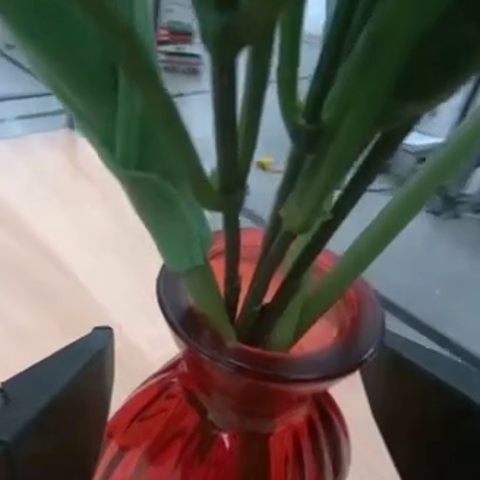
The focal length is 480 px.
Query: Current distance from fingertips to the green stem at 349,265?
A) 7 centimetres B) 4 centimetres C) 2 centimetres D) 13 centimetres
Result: B)
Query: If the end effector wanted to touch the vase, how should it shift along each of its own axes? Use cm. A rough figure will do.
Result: Left 0 centimetres / down 1 centimetre / back 2 centimetres
